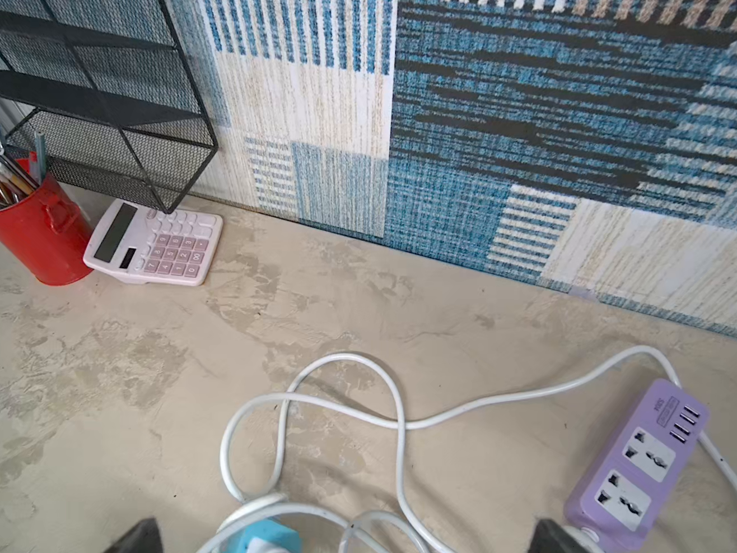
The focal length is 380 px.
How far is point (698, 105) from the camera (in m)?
0.306
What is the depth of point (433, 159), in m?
0.427
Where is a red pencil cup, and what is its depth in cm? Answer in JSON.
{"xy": [41, 227], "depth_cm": 44.3}
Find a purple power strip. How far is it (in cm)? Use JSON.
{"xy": [619, 496], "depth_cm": 31.6}
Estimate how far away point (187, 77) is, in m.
0.424
